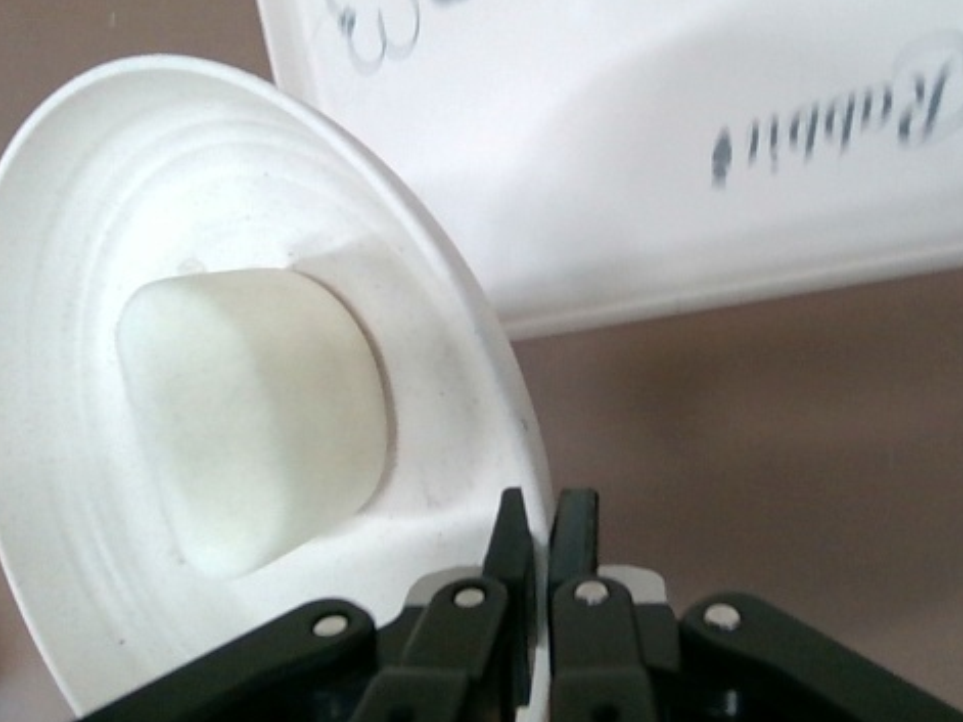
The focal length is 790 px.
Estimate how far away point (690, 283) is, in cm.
27.1
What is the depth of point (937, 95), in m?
0.226
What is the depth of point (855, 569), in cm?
25.6
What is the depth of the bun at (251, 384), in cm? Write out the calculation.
True size ~ 5.8 cm
Edges: (209, 272), (309, 540)
Size in the image = sqrt((309 - 209)**2 + (540 - 272)**2) = 286 px
Depth = focal length * true size / size in the image = 790 * 5.8 / 286 = 16.0 cm
